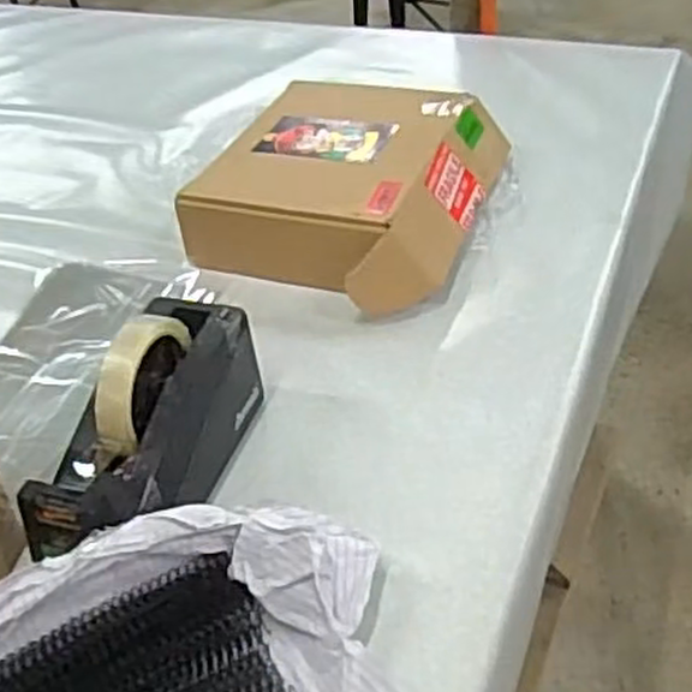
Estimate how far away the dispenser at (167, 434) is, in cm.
59.1
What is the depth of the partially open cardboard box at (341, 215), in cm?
87.3
